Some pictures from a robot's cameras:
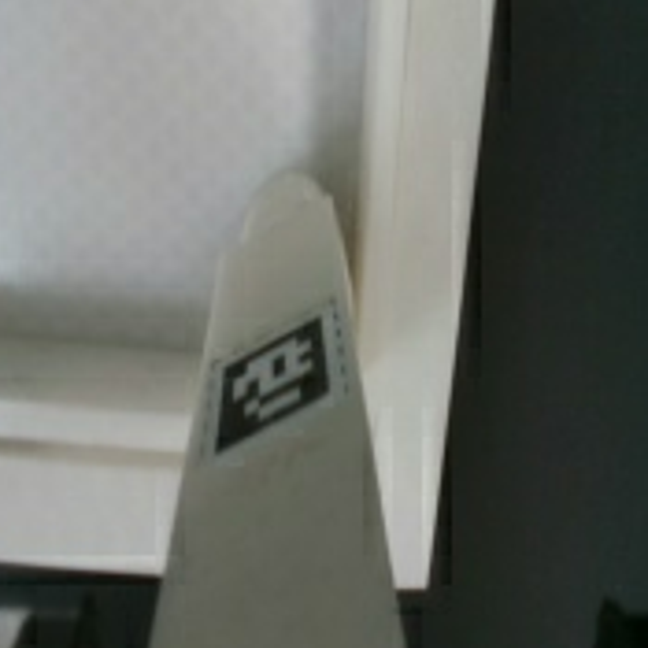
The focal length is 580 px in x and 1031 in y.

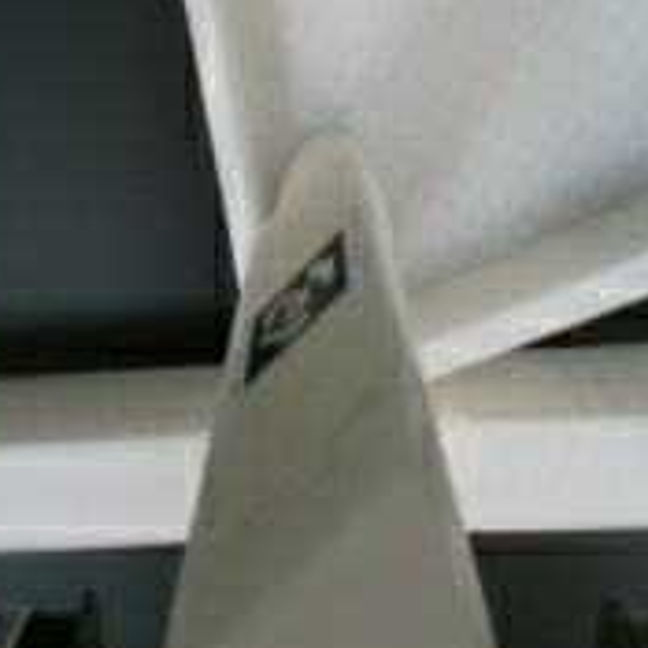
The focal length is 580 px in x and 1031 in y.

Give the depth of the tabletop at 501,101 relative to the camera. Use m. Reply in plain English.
I'd say 0.176 m.

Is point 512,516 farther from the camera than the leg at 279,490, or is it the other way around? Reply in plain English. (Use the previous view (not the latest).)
Point 512,516 is further.

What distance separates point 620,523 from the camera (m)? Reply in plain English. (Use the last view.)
About 0.171 m.

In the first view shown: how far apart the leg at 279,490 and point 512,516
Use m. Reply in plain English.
Best guess: 0.149 m.

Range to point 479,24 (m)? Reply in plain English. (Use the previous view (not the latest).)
The depth is 0.147 m.

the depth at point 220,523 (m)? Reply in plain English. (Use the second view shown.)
That's 0.073 m.

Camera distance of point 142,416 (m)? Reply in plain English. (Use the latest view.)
That's 0.182 m.

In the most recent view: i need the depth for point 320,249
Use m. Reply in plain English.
Close to 0.117 m.

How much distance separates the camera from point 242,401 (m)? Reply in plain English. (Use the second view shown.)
That's 0.093 m.

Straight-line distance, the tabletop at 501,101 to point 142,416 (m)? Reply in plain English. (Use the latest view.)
I'd say 0.122 m.

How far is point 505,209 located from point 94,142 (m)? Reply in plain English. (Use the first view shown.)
Just about 0.126 m.

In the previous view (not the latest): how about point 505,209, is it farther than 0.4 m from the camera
No

